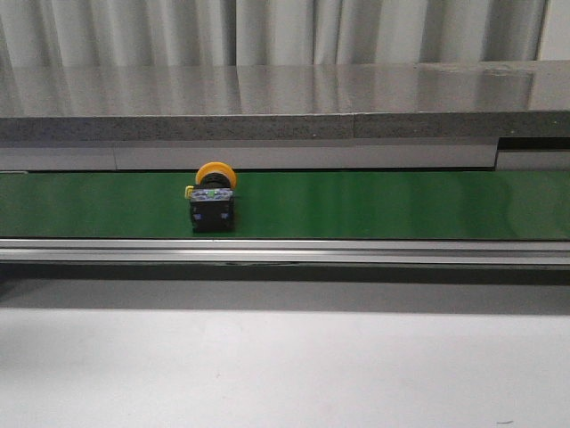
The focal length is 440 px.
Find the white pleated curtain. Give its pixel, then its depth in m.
(34, 33), 1.272 m
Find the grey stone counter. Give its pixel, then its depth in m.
(321, 117), 0.643 m
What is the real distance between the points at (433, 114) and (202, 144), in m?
0.35
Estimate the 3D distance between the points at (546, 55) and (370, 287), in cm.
110.5
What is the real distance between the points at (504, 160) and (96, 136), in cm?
62.7
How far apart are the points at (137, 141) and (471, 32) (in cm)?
96.7
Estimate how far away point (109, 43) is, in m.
1.29
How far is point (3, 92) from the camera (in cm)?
134.9
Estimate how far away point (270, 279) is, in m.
0.42
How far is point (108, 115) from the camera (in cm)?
66.0
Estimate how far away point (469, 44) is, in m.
1.19
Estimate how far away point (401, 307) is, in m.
0.38
